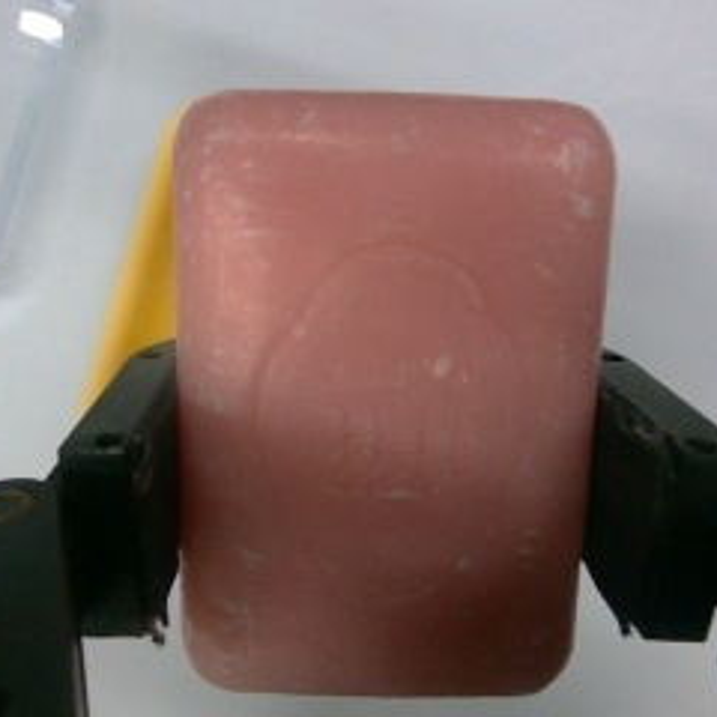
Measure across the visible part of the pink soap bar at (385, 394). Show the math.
True size ≈ 4.6 cm
Edges: (180, 388), (592, 401)
Size in the image = sqrt((592 - 180)^2 + (401 - 388)^2) = 412 px
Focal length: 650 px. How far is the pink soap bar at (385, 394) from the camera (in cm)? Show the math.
Distance from the camera = focal length * true size / size in the image = 650 * 4.6 / 412 = 7.3 cm
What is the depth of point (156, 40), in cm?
24.3
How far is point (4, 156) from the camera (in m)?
0.244
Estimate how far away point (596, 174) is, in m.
0.067
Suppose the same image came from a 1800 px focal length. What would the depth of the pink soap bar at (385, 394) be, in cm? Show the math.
Distance from the camera = focal length * true size / size in the image = 1800 * 4.6 / 412 = 20.1 cm
